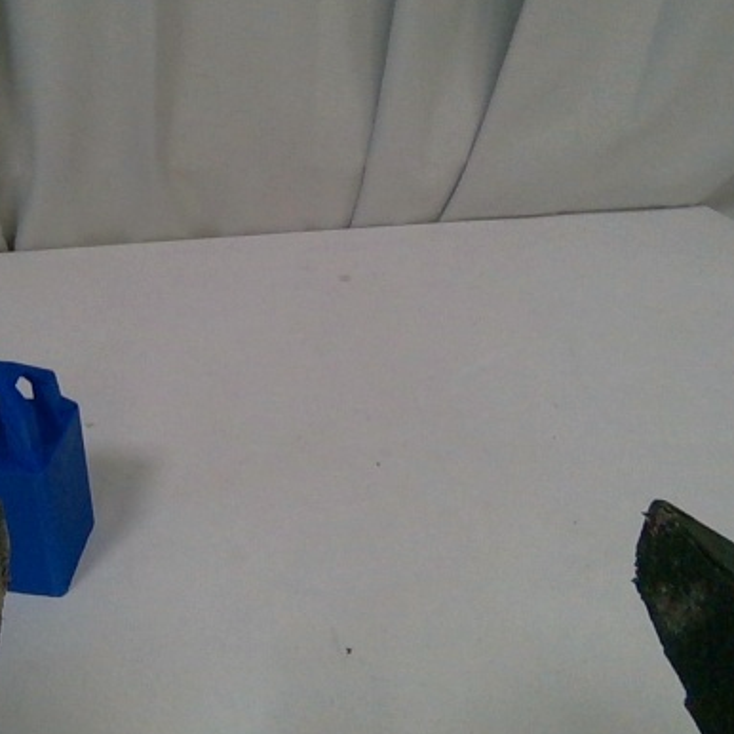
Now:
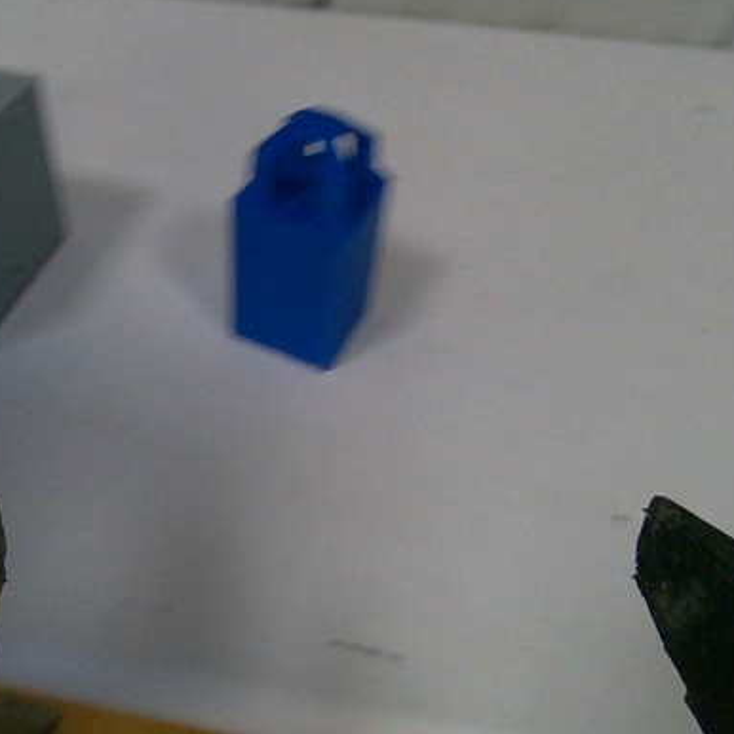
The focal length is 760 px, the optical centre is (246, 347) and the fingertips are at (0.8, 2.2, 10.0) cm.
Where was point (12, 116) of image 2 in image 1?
out of view
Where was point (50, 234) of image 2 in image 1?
out of view
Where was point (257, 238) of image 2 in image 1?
out of view
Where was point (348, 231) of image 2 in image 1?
[47, 460]
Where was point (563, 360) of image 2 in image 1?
[274, 520]
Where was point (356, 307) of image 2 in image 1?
[80, 526]
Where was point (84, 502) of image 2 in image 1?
out of view
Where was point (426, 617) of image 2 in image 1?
out of view
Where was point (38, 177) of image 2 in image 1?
out of view
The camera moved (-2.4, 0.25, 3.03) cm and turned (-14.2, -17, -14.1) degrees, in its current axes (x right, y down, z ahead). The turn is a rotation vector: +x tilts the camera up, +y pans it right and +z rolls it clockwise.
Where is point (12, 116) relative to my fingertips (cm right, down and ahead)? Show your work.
Same point in image 1: out of view, so can't triangulate
Estimated depth ≈ 29.2 cm
Right of the camera = (x − centre x) × depth ÷ focal length = (12 − 246) × 29.2 ÷ 760 = -9.0 cm
Down from the camera = (y − centre y) × depth ÷ focal length = (116 − 347) × 29.2 ÷ 760 = -8.9 cm
From the fingertips = (right, down, depth) − fingertips = (-9.0, -8.9, 29.2) − (0.8, 2.2, 10.0) = (-9.8, -11.1, 19.2) cm
Between the fingers? no
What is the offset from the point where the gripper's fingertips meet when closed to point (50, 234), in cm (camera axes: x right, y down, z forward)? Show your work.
Same point in image 1: out of view, so can't triangulate
Estimated depth ≈ 34.0 cm
Right of the camera = (x − centre x) × depth ÷ focal length = (50 − 246) × 34.0 ÷ 760 = -8.8 cm
Down from the camera = (y − centre y) × depth ÷ focal length = (234 − 347) × 34.0 ÷ 760 = -5.1 cm
From the fingertips = (right, down, depth) − fingertips = (-8.8, -5.1, 34.0) − (0.8, 2.2, 10.0) = (-9.6, -7.3, 24.0) cm
Between the fingers? no
